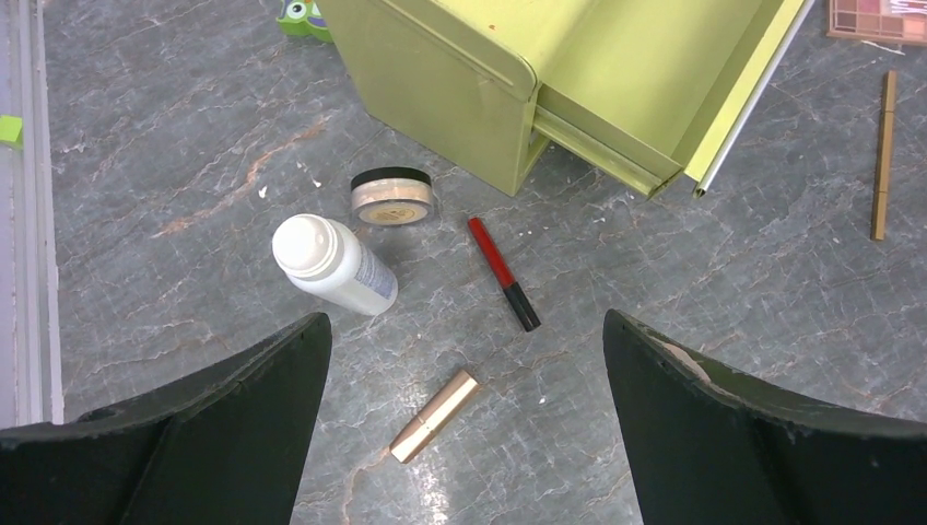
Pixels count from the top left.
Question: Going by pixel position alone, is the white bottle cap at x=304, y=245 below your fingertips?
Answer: no

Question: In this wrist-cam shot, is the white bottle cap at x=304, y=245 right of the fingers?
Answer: no

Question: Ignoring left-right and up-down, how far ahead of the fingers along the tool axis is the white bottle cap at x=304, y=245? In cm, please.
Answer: about 7.6cm

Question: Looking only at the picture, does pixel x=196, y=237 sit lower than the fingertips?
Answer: no

